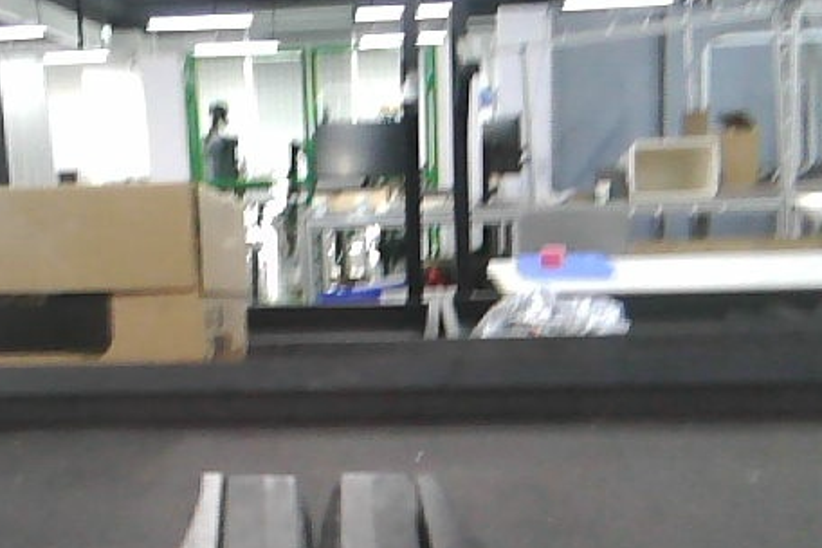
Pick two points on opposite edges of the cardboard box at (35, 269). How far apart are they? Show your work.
True span ≈ 21.1 cm
Edges: (34, 190), (38, 363)
Span in the image = sqrt((38 - 34)^2 + (363 - 190)^2) = 173 px
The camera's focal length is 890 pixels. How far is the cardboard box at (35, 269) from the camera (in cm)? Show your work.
Depth = focal length * true span / span in the image = 890 * 21.1 / 173 = 108.5 cm
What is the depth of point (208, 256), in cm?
109.4
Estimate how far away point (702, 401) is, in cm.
99.1
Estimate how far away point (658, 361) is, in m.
0.988
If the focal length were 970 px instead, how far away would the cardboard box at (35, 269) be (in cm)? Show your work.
Depth = focal length * true span / span in the image = 970 * 21.1 / 173 = 118.3 cm
